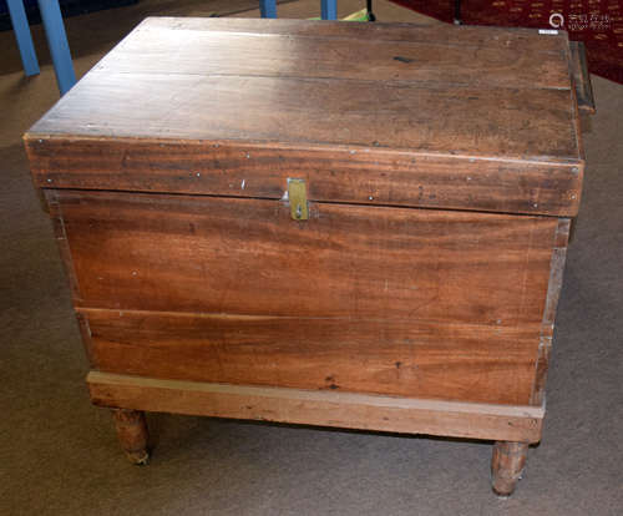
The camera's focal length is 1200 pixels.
Longest dimension, the brass lock plate vs the hinged lid: which is greater?
[A] the hinged lid
[B] the brass lock plate
=> A
Give me the width of the mahogany chest, please.
[A] 0.90 m
[B] 1.85 m
=> A
Quick check: width of the brass lock plate?
=> 0.03 m
